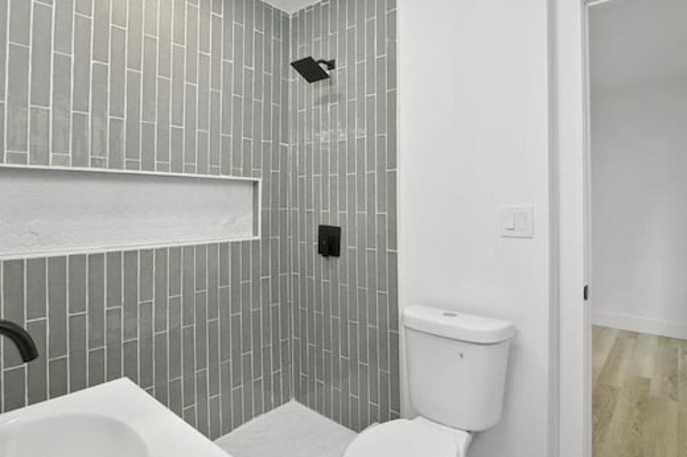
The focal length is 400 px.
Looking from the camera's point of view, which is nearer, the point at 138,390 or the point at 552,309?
the point at 138,390

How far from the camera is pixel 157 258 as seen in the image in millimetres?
1772

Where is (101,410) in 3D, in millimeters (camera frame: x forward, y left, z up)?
(1131, 653, -487)

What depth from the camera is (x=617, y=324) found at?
3.86 metres

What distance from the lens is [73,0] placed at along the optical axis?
1491 millimetres

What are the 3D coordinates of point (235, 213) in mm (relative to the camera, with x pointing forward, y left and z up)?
(2105, 559, 84)

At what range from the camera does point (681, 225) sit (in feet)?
11.4

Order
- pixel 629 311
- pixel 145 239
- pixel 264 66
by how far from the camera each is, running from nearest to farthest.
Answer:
1. pixel 145 239
2. pixel 264 66
3. pixel 629 311

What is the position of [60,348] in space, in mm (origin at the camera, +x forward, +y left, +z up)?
(1528, 1036, -434)

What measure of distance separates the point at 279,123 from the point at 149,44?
74 centimetres

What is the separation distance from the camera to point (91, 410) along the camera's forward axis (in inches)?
44.6

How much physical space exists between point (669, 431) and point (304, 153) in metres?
2.49

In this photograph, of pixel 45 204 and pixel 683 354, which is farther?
pixel 683 354

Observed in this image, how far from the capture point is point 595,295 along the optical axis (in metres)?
4.00

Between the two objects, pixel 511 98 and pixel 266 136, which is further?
pixel 266 136

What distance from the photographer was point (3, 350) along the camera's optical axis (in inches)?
55.9

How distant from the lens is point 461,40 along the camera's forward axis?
1603 millimetres

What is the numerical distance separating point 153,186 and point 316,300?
3.28 feet

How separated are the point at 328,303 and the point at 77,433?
1.23 meters

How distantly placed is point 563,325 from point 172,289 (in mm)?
1625

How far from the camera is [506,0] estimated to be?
4.85 feet

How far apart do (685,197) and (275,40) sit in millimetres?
3747

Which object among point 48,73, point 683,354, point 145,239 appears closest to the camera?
point 48,73
